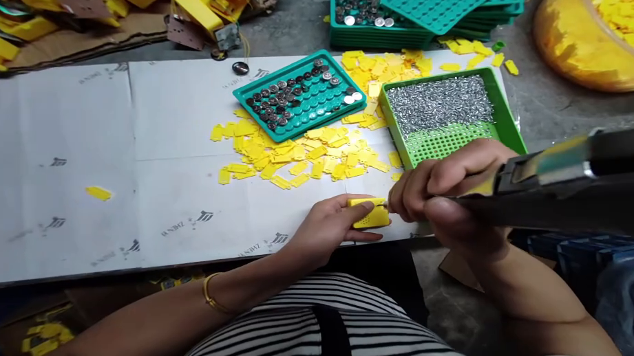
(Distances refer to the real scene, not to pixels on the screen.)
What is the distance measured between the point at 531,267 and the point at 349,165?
227 millimetres

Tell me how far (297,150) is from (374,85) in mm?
153

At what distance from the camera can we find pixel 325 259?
0.710 ft

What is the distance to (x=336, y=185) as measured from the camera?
11.27 inches

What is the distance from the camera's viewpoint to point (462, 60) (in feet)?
0.947

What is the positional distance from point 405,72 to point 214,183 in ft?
1.039

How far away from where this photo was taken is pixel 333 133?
0.287m

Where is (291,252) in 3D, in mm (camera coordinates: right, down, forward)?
(-22, 92, 210)

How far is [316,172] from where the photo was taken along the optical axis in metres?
0.290

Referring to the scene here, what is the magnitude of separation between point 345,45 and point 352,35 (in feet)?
0.064

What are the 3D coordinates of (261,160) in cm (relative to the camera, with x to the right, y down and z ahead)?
(-6.8, -3.0, 29.3)

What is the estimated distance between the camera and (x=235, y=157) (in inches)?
11.95

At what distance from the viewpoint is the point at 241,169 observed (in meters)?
0.298

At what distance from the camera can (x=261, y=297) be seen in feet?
0.728

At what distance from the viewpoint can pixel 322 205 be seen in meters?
0.244

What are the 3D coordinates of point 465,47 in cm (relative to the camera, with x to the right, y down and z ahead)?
(20.9, -24.4, 28.9)
